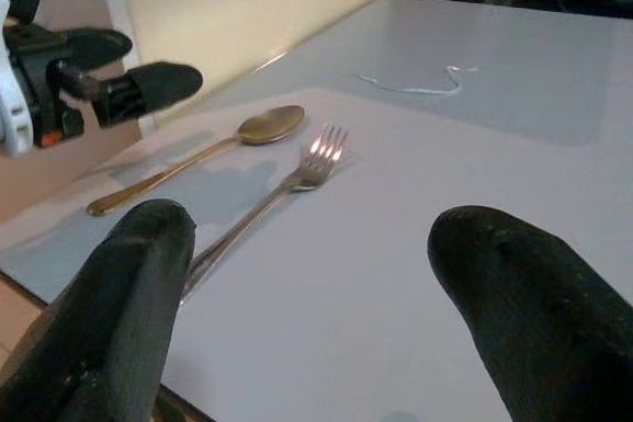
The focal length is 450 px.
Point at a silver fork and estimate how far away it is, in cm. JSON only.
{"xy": [319, 162], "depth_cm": 31.6}
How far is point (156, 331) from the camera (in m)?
0.078
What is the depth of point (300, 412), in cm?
18.2
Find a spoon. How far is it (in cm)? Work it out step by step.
Location: (268, 127)
Endpoints: (88, 203), (304, 111)
Size in the image = sqrt((304 - 88)**2 + (203 - 111)**2) = 235 px
Physical size ~ 18.5 cm
Depth = focal length * physical size / size in the image = 450 * 18.5 / 235 = 35.4 cm
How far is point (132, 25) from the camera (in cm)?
35.0
